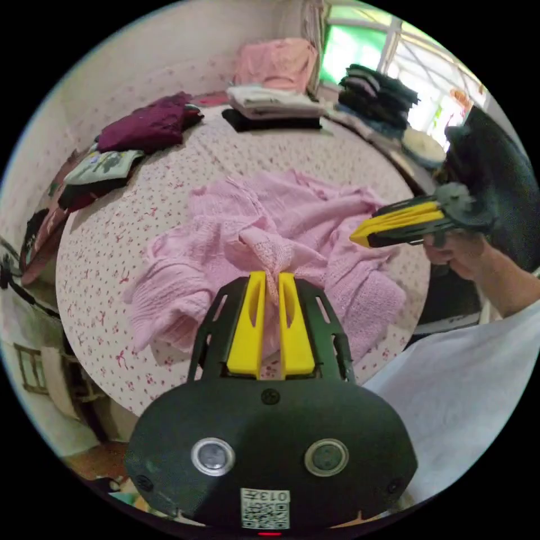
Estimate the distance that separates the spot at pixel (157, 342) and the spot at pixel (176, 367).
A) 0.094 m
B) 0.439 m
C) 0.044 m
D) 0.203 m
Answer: C
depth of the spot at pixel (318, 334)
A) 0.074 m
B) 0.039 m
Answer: A
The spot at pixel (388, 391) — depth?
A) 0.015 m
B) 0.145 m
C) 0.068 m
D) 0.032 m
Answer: B
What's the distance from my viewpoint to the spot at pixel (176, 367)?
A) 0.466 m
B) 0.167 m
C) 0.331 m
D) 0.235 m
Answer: B
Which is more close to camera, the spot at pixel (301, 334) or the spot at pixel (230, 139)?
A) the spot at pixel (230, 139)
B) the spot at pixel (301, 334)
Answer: B
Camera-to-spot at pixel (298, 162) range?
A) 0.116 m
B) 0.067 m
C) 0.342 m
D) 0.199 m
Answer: C
